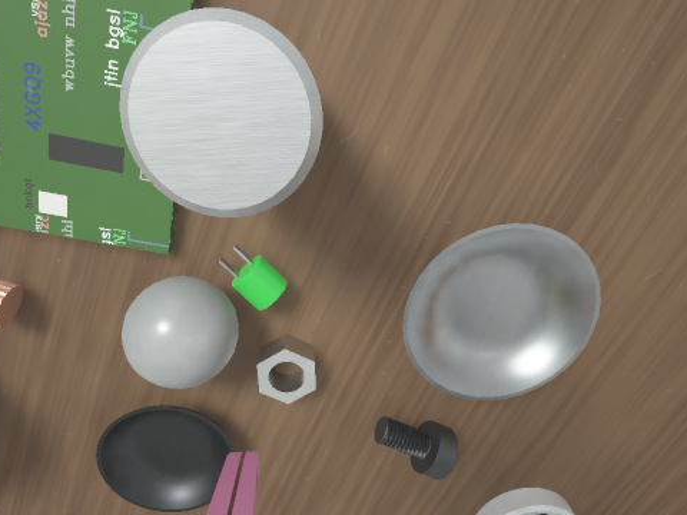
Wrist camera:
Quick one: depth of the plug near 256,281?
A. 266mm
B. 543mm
A.
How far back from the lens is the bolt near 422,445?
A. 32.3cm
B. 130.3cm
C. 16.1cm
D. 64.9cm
A.
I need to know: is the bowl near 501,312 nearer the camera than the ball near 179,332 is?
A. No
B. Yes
A.
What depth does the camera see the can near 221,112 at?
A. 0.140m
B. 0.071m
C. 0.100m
A.
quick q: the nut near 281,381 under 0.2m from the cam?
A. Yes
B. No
B.
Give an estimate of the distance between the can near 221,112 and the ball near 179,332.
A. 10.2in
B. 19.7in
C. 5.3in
C.
